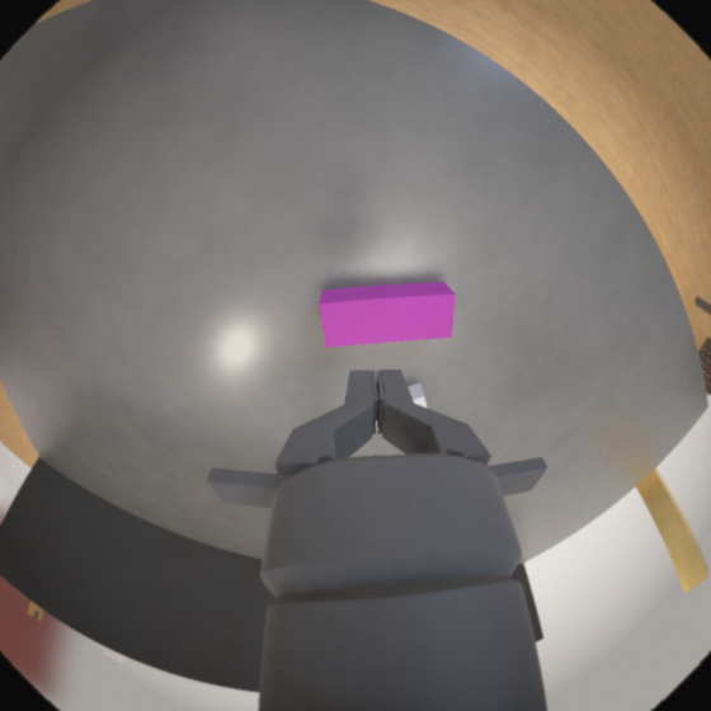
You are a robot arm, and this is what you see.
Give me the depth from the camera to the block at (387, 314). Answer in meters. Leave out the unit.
0.215
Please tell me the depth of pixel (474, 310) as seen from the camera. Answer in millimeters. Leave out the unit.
247
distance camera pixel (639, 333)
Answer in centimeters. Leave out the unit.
26.1
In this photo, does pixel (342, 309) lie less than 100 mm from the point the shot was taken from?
no
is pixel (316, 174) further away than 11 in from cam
no
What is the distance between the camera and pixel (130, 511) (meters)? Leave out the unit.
0.536
